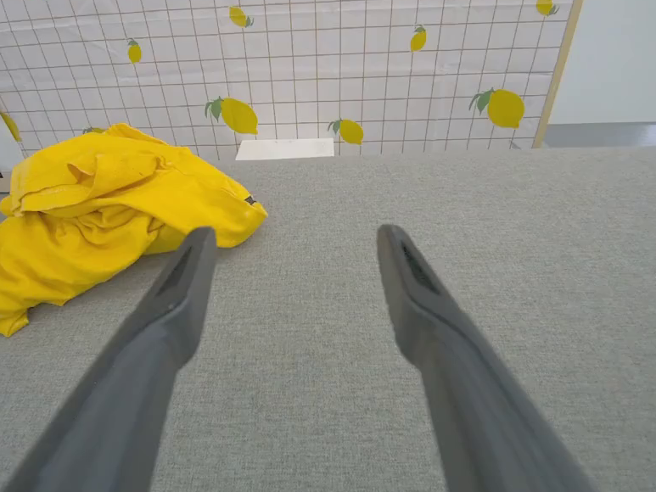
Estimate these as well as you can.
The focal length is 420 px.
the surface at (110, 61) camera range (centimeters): 80.2
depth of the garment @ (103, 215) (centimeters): 26.5
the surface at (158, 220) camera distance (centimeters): 26.9
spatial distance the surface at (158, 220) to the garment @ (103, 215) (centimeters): 3.7
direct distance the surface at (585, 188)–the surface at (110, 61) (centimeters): 87.3
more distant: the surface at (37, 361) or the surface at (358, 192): surface at (358, 192)
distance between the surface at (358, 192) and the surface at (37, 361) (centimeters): 28.2
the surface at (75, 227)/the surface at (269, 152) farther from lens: surface at (269, 152)
